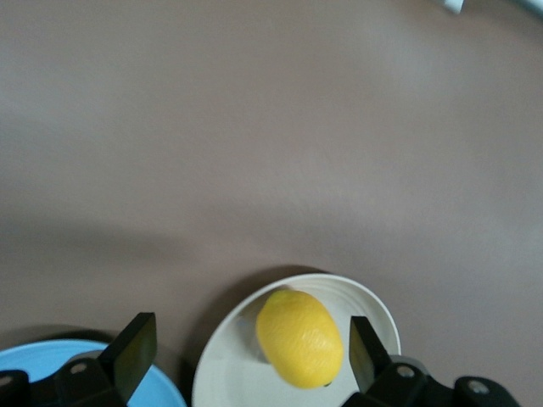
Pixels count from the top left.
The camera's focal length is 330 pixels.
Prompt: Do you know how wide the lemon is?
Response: ~5.6 centimetres

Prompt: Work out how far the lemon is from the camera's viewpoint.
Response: ~23.3 centimetres

